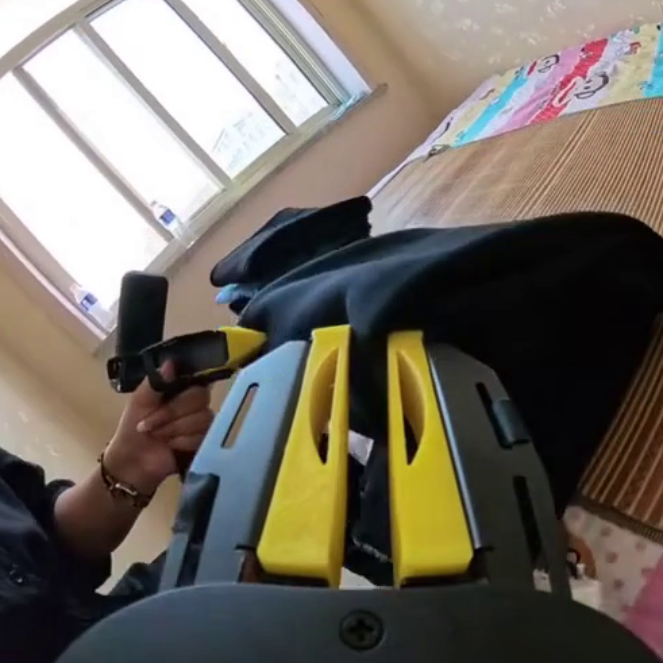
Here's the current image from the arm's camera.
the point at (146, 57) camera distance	1.7 m.
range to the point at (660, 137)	0.5 m.
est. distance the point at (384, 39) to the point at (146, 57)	1.4 m.
